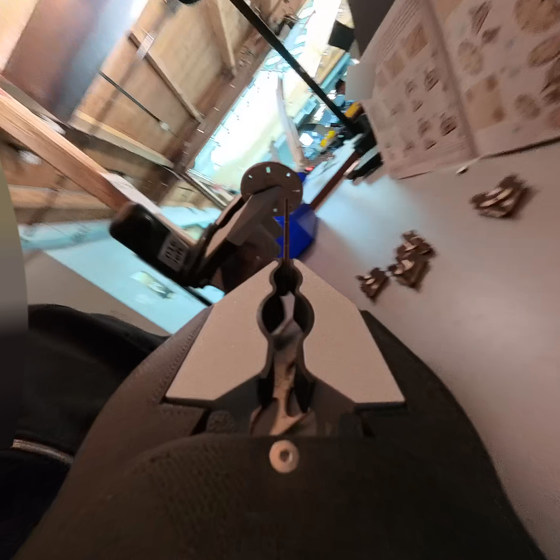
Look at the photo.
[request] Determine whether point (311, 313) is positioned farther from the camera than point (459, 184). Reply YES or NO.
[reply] NO
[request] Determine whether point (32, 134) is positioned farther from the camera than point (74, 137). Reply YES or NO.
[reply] NO
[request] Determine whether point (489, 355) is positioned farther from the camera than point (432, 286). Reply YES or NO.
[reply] NO
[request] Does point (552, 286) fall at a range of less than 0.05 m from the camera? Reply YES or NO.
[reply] NO
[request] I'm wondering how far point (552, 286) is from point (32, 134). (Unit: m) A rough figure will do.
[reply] 2.68
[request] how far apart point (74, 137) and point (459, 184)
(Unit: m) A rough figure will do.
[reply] 4.59
